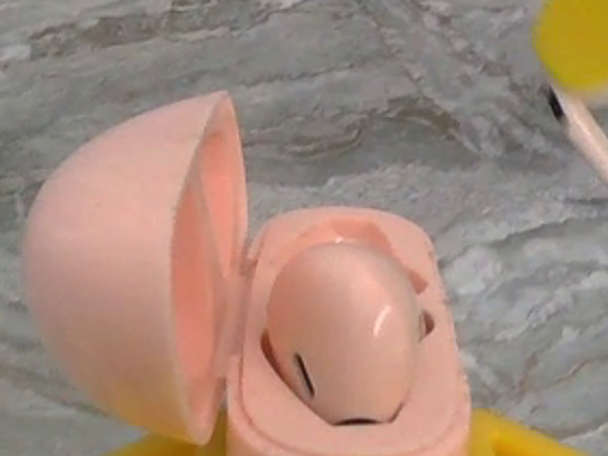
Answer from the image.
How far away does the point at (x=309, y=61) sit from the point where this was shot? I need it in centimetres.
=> 37.9cm.
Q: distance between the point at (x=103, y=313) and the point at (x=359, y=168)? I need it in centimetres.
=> 26.6cm.
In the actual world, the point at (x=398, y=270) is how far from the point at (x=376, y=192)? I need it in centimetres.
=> 24.7cm.
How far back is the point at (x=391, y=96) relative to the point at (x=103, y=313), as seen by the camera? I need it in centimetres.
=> 29.6cm.
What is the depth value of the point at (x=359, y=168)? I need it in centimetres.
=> 32.7cm.
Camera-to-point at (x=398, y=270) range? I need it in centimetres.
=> 7.2cm.
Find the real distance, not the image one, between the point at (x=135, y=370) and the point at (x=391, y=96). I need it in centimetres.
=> 30.7cm.
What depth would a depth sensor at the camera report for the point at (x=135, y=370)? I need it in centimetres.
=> 6.6cm.
